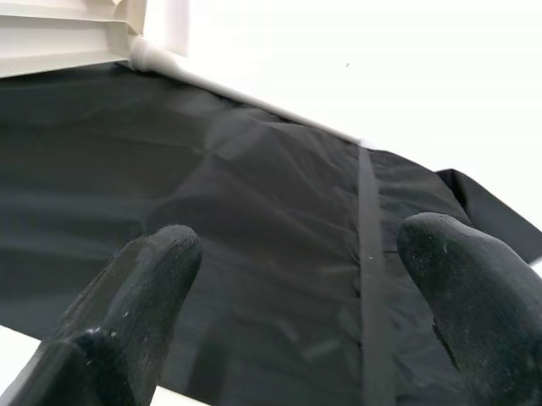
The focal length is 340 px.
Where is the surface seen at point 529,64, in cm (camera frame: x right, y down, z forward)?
(35.6, -18.0, 45.9)

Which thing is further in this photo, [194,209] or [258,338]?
[194,209]

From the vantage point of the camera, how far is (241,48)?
1.720 feet

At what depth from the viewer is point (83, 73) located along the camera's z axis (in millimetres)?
407

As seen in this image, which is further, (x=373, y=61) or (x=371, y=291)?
(x=373, y=61)

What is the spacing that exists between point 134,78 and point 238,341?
408 mm

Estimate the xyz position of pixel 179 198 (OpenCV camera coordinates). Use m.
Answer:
(-0.061, 0.001, 0.236)

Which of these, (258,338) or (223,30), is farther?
(223,30)

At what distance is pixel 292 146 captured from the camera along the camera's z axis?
1.247 ft

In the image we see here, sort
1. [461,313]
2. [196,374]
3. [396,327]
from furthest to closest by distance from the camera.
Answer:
[396,327]
[196,374]
[461,313]

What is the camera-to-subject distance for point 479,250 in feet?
0.235

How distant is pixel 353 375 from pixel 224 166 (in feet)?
0.627

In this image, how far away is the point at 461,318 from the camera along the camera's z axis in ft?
0.239

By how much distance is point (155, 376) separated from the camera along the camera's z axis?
2.89 inches

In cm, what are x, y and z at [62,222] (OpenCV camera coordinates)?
(-11.1, 1.4, 18.3)

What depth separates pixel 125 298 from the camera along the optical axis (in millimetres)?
63

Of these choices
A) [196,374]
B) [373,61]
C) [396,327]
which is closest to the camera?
[196,374]

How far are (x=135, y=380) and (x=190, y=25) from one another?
560 mm

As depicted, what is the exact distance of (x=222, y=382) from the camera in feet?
0.464

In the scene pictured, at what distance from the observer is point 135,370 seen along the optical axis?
6.3cm

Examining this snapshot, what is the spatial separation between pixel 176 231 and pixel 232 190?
175 millimetres

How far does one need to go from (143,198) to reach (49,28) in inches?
10.61

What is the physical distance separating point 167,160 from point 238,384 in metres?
0.183
